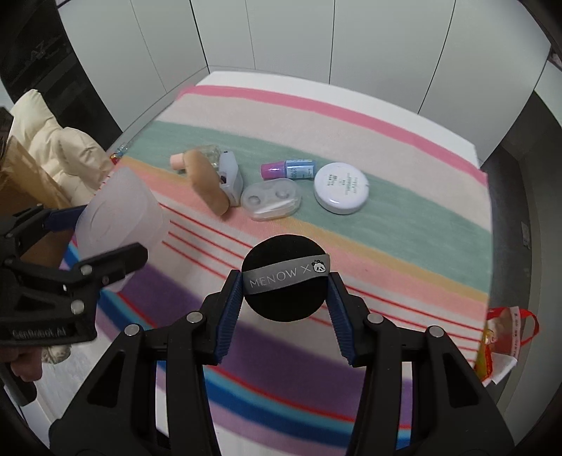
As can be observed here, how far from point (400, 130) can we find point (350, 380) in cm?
31.3

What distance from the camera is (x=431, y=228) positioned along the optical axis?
0.641 ft

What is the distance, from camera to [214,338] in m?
0.068

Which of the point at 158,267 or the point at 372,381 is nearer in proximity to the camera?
the point at 372,381

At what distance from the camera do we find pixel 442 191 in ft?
0.702

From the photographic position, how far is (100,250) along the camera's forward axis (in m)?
0.107

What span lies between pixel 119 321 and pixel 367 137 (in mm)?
375

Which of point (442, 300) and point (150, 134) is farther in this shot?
point (150, 134)

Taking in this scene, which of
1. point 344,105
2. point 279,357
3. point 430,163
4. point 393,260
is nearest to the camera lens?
point 279,357

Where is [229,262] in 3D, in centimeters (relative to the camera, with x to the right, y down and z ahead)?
(-4.9, 3.8, 19.4)

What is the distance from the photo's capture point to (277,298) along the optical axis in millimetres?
111

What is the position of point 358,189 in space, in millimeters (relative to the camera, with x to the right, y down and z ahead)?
(75, -31, 201)

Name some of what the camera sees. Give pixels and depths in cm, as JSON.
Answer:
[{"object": "striped blanket", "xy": [403, 224], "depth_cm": 20.0}, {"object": "case", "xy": [272, 201], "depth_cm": 20.4}, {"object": "black powder puff", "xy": [281, 298], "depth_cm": 11.1}]

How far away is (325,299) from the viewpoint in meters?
0.114

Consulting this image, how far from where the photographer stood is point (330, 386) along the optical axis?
0.141 m

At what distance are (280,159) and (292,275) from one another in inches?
6.52

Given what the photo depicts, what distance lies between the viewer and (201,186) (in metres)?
0.171

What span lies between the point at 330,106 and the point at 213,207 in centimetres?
22.8
